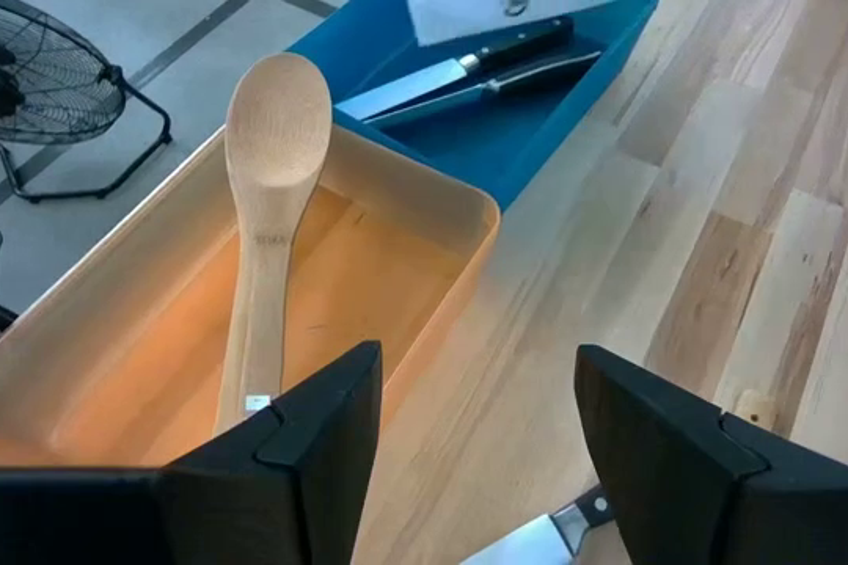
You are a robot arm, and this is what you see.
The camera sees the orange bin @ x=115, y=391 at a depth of 0.31 m.
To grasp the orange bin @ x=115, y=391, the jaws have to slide left.
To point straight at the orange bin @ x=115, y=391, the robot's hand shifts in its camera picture down.
